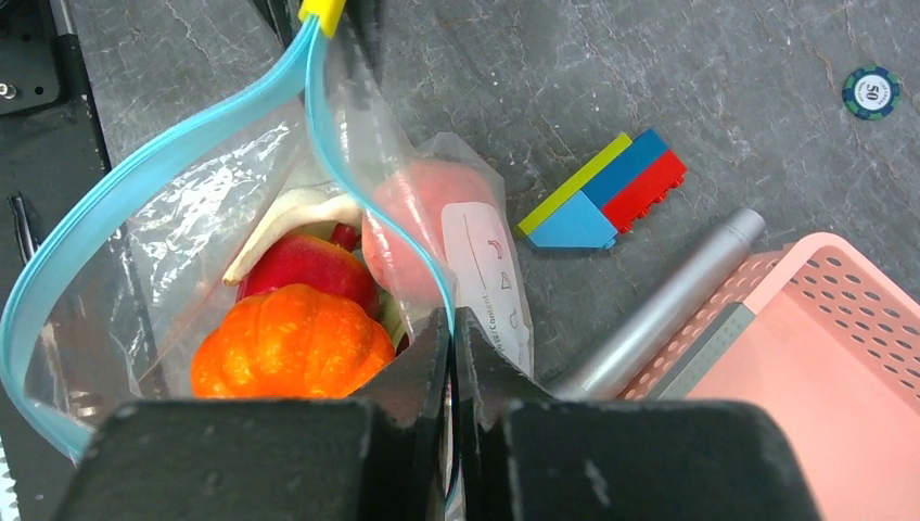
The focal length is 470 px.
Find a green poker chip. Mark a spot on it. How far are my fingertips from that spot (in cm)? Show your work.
Where the fingertips would meet: pixel (452, 315), depth: about 15.0 cm
Green poker chip: pixel (870, 92), depth: about 34.4 cm
Forward = object depth - fingertip depth = 34.4 - 15.0 = 19.4 cm
Right of the fingertips: about 30.7 cm
Down from the fingertips: about -14.2 cm
Straight-line distance = sqrt(forward^2 + right^2 + down^2) = sqrt(19.4^2 + 30.7^2 + (-14.2)^2) = 39.0 cm
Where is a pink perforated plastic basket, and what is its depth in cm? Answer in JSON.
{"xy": [823, 347], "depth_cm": 33.7}
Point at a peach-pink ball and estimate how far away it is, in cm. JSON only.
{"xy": [418, 223], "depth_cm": 18.5}
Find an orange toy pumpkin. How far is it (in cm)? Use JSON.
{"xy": [288, 342], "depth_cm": 17.2}
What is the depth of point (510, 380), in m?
0.087
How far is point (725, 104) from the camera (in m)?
0.346
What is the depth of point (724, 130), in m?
0.346
